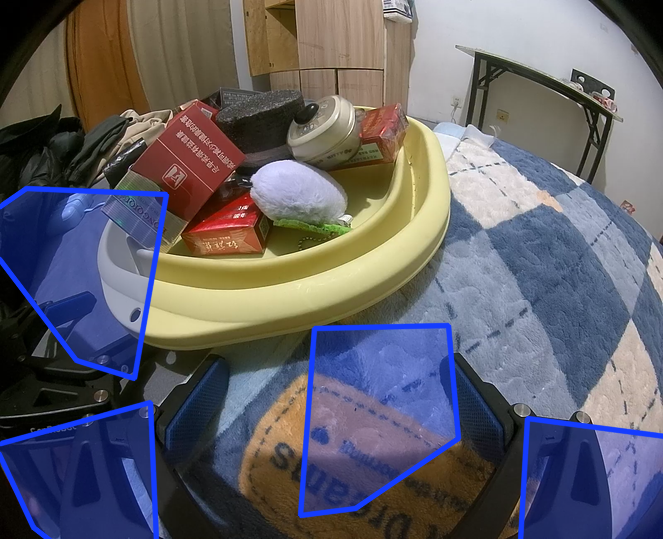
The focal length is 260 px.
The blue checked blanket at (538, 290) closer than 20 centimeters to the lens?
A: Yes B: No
A: Yes
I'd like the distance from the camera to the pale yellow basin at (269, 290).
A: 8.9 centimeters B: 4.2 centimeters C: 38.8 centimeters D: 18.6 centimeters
A: 8.9 centimeters
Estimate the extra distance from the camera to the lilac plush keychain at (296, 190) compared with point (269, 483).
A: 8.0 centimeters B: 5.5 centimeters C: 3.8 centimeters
B: 5.5 centimeters
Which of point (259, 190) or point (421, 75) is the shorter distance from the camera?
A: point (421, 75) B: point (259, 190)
B: point (259, 190)
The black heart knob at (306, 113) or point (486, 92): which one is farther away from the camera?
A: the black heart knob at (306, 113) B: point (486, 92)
B: point (486, 92)
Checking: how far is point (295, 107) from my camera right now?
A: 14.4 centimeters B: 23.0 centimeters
A: 14.4 centimeters
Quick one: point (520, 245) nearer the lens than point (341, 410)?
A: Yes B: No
B: No
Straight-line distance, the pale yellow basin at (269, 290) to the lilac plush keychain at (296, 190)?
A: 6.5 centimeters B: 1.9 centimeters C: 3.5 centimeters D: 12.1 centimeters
A: 6.5 centimeters
